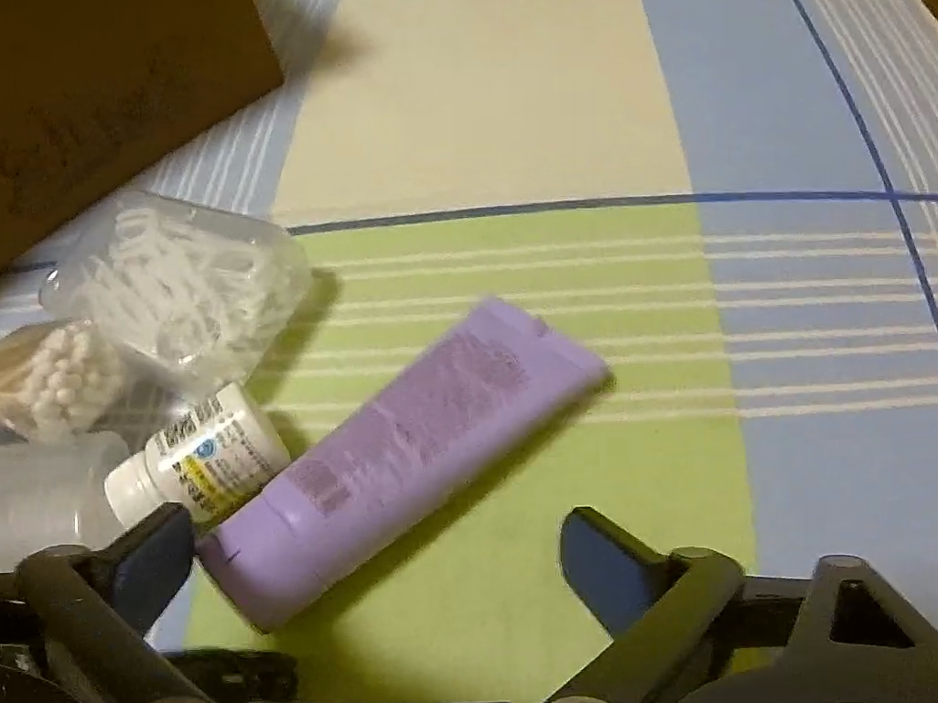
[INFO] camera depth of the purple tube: 6.4 inches
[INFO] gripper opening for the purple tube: 1.3 inches
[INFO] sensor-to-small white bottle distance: 6.8 inches
